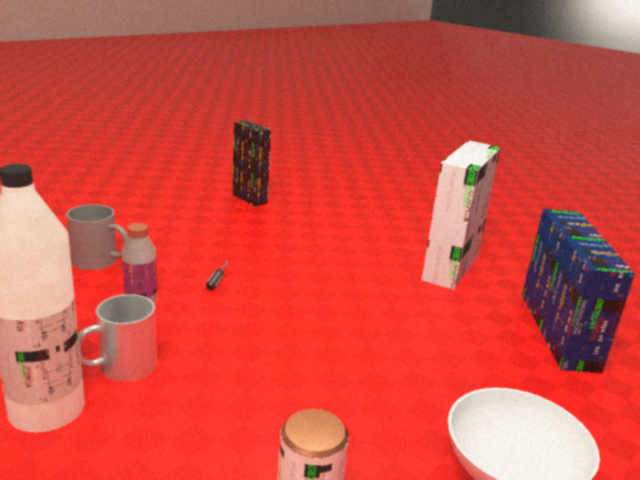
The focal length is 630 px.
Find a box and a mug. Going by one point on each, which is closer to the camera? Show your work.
Box: pixel (575, 290), depth ≈ 91.1 cm
Mug: pixel (93, 237), depth ≈ 107.6 cm
Compare the depths: 91.1 < 107.6
Closer to the camera: box
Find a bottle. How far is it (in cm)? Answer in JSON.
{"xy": [36, 310], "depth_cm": 67.8}
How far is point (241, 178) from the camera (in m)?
1.43
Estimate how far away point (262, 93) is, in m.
2.46
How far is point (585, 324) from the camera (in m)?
0.91
